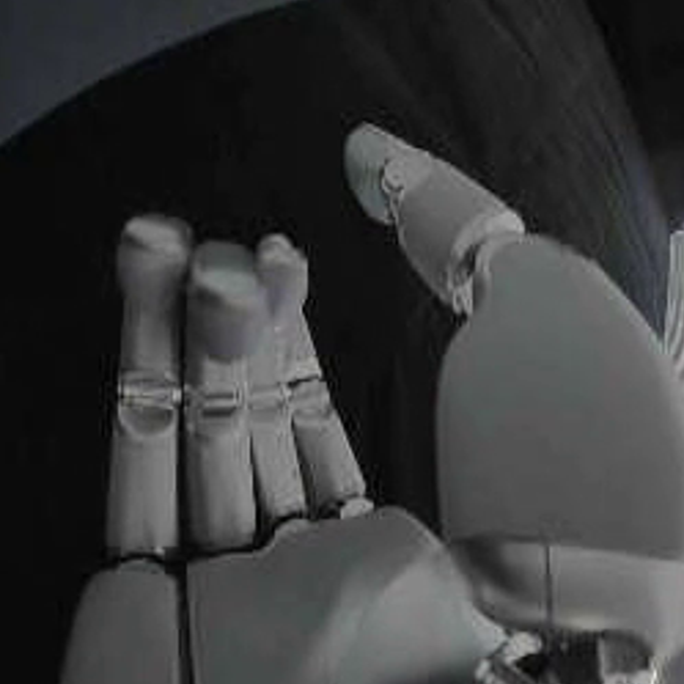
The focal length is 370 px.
The picture puts the spot at (512, 15) at a depth of 1.195 m.
Along the camera's viewing axis, the spot at (380, 42) is 0.798 m out.
The spot at (416, 12) lies at a distance from the spot at (94, 72) of about 0.983 m.
